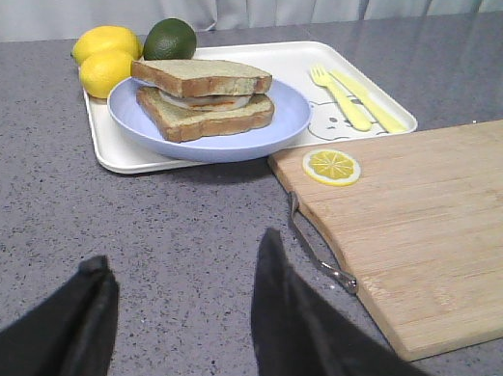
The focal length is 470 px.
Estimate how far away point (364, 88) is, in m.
0.643
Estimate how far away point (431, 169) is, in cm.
48.6
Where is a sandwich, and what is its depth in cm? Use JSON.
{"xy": [204, 94], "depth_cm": 47.9}
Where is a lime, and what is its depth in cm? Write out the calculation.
Location: (170, 39)
Edge pixels: (145, 39), (196, 37)
Span in pixels = √((196 - 145)² + (39 - 37)²) = 51 px
Real span ≈ 6.8 cm
Depth = focal length × real span / span in pixels = 470 × 6.8 / 51 = 62.7 cm
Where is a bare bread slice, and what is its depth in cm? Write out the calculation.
Location: (199, 73)
Edge pixels: (139, 79), (271, 77)
Span in pixels = √((271 - 139)² + (79 - 77)²) = 132 px
Real span ≈ 14.6 cm
Depth = focal length × real span / span in pixels = 470 × 14.6 / 132 = 52.0 cm
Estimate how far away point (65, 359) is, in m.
0.081
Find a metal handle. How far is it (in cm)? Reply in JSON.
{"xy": [332, 269], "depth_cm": 38.4}
